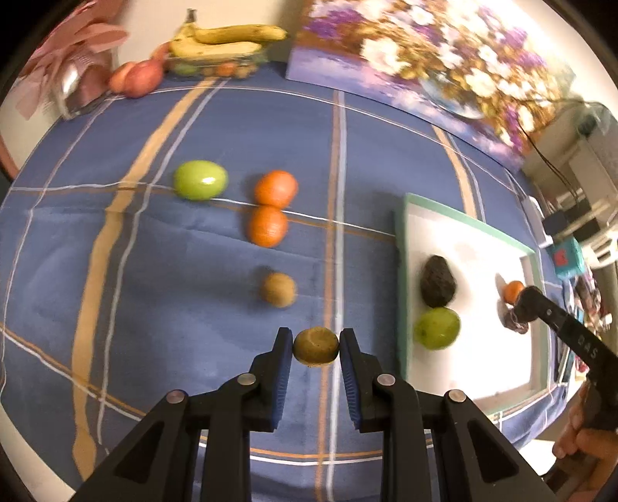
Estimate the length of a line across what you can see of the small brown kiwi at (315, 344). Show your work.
True size ≈ 2.1 cm
Edge pixels: (315, 326), (315, 367)
Size in the image = 367 − 326 = 41 px
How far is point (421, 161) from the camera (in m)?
0.290
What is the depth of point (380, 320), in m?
0.200
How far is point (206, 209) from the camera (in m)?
0.198
